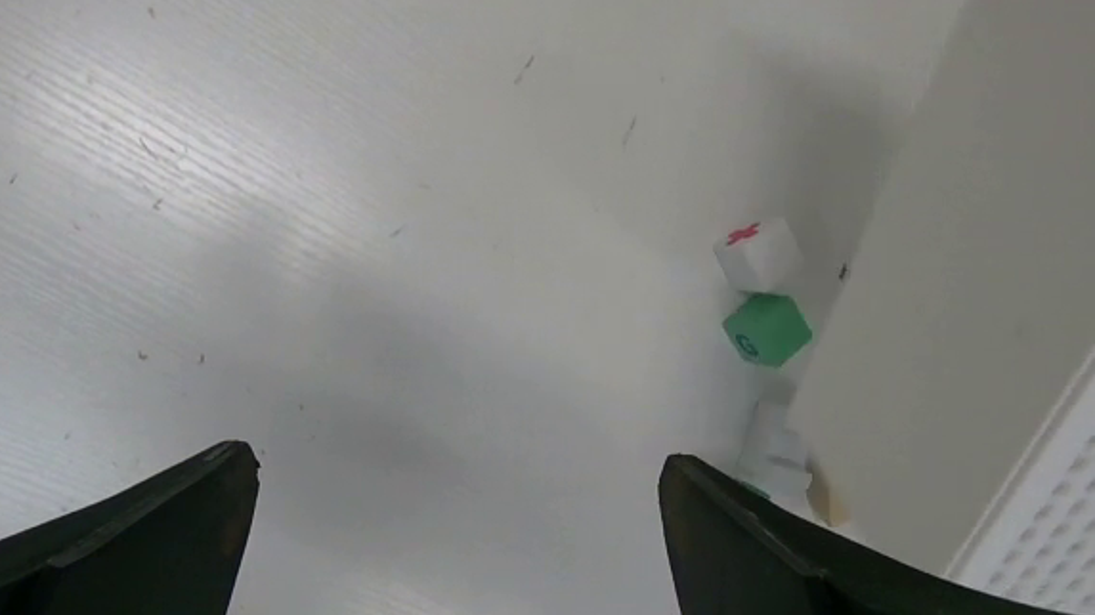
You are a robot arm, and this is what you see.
With the gripper opened to 0.8 inches, will the green cube fit between the fingers?
Answer:
nope
With the gripper opened to 3 inches, will the white notched block located at (757, 254) fit between the fingers?
Answer:
yep
What depth would a depth sensor at the camera report for the green cube? Tell me briefly.
Answer:
About 15.9 inches.
